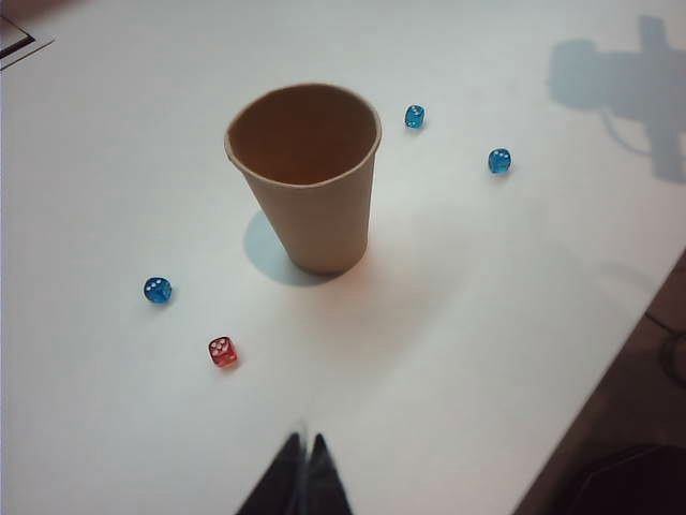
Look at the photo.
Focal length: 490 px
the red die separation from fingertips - 18.0 centimeters
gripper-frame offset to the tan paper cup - 2.0 centimeters left, 0.2 centimeters up, 21.1 centimeters forward
